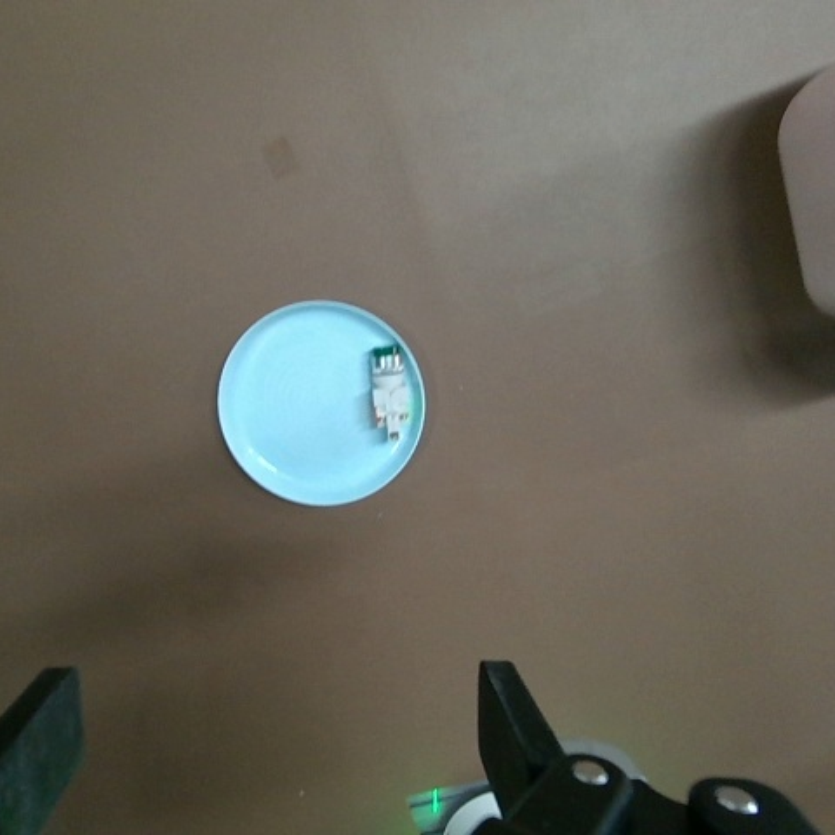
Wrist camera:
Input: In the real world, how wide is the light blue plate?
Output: Roughly 0.187 m
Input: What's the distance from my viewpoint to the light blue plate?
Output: Roughly 0.622 m
